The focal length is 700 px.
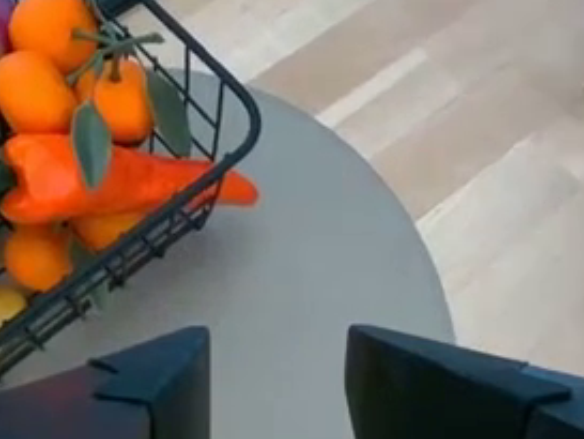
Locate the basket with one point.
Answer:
(165, 221)

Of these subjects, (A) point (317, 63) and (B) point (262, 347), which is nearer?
(B) point (262, 347)

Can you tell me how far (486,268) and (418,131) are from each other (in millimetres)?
98

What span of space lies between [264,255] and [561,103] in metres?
0.22

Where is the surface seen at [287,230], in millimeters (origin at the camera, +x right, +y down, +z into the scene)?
(-4, 7, 418)

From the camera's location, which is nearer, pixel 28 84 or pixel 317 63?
pixel 28 84

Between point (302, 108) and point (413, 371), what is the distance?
0.38m

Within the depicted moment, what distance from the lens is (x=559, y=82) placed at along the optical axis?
0.48m

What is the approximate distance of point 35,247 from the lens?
0.36m

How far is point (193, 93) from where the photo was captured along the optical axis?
0.45 m

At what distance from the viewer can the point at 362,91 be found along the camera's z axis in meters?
0.47

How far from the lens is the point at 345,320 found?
398 mm

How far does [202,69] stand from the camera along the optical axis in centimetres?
46.1

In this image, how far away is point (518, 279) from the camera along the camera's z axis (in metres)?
0.42

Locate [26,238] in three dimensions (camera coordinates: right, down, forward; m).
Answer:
(-0.144, 0.010, 0.361)

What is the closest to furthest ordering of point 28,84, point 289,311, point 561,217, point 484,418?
point 484,418, point 28,84, point 289,311, point 561,217

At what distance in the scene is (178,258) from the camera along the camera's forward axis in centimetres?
40.4

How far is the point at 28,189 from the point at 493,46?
0.34m
